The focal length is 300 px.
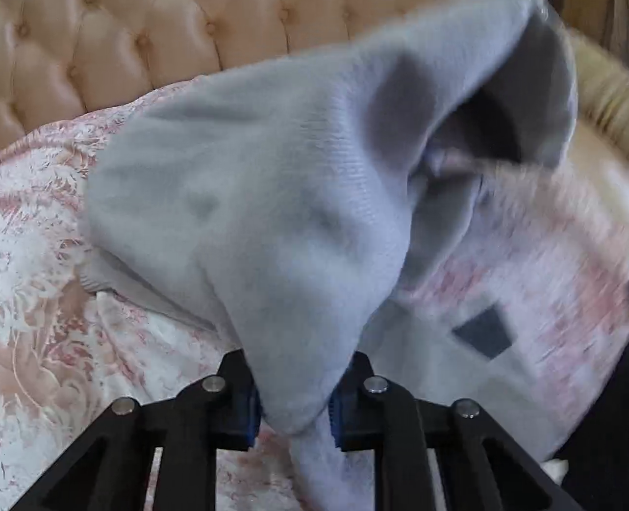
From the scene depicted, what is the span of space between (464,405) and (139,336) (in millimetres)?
159

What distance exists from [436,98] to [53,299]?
10.04 inches

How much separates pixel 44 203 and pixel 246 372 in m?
0.287

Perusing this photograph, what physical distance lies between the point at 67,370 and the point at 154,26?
503 mm

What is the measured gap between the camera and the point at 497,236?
0.177 m

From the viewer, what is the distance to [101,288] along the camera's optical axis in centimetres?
16.5

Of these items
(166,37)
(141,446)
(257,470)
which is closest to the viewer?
(141,446)

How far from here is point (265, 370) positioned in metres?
0.086

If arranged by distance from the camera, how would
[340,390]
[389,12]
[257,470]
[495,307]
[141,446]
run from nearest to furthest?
[141,446]
[340,390]
[257,470]
[495,307]
[389,12]

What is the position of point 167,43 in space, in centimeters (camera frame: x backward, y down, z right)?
(-36.9, -35.7, -23.9)

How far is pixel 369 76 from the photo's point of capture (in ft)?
0.271

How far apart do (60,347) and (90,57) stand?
0.471m

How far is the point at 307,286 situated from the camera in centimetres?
8.4

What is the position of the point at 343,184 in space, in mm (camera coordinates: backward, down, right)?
(-85, -20, 8)

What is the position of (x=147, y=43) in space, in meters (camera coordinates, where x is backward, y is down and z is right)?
(-0.352, -0.352, -0.269)

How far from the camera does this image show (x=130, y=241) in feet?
0.457

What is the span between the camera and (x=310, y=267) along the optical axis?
85mm

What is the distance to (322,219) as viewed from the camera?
86 mm

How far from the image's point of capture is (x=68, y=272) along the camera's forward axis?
17.6cm

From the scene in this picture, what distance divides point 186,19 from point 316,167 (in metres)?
0.499

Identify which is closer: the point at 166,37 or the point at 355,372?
the point at 355,372

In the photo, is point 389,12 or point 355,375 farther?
point 389,12
